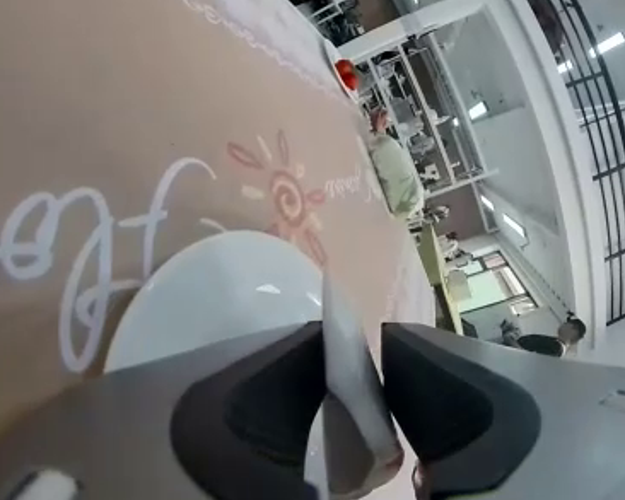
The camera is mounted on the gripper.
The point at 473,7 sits 171 cm from the camera.
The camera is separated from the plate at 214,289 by 10 cm.
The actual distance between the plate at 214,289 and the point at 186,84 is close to 11 cm.
